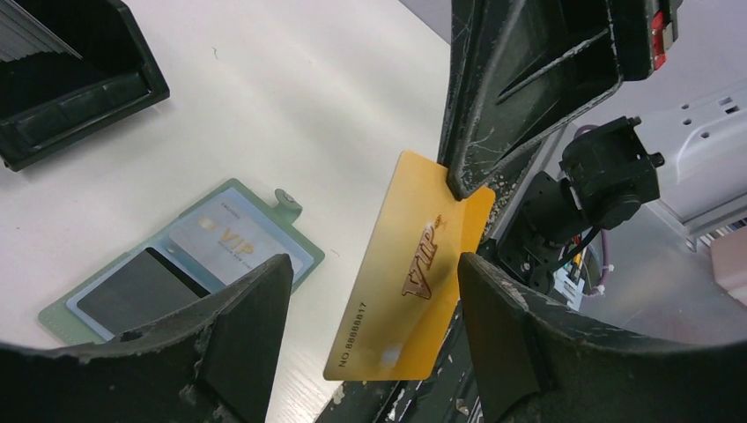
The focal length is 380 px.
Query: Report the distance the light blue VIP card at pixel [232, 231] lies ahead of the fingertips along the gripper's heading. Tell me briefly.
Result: Around 9.3 cm forward.
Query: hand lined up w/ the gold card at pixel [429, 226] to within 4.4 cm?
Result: Yes
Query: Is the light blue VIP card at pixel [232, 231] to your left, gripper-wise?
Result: Yes
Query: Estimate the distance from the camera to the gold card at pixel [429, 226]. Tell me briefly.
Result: Roughly 13.9 cm from the viewpoint.
